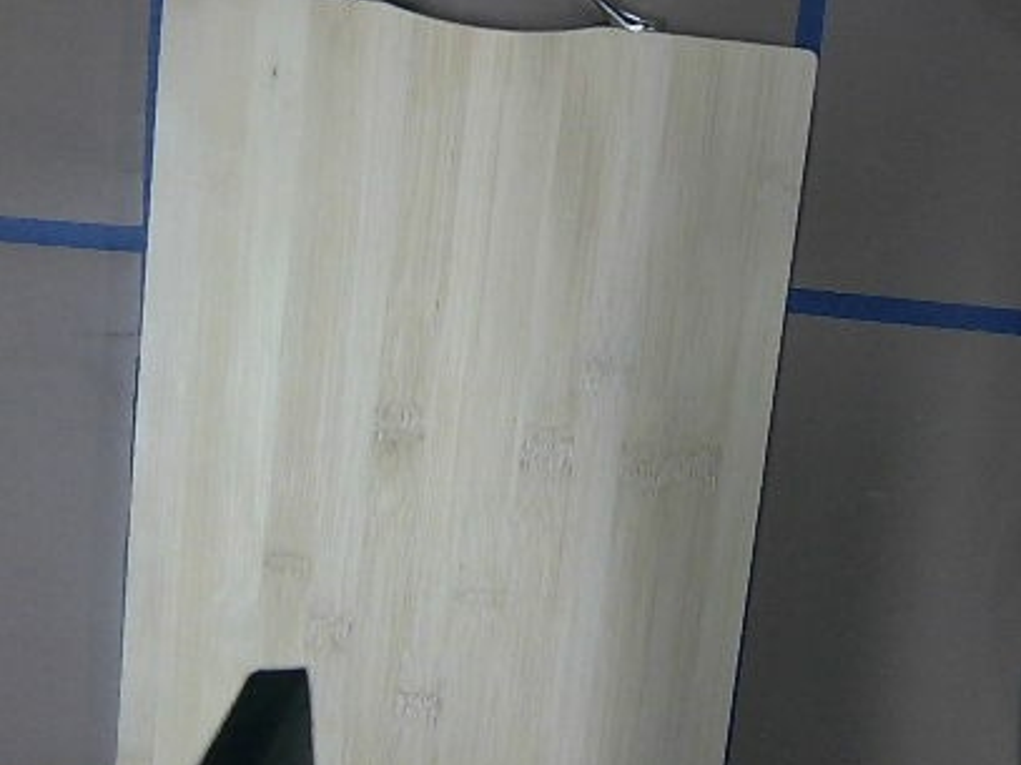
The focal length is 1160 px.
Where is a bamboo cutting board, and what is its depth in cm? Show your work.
Position in the image: (472, 455)
Opposite edges: (140, 398), (760, 469)
Size in the image = √((760 - 140)² + (469 - 398)²) = 624 px
Physical size ≈ 24.3 cm
Distance = focal length × physical size / size in the image = 1160 × 24.3 / 624 = 45.2 cm
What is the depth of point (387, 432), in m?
0.452
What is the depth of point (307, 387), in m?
0.450
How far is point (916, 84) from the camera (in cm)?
44.0
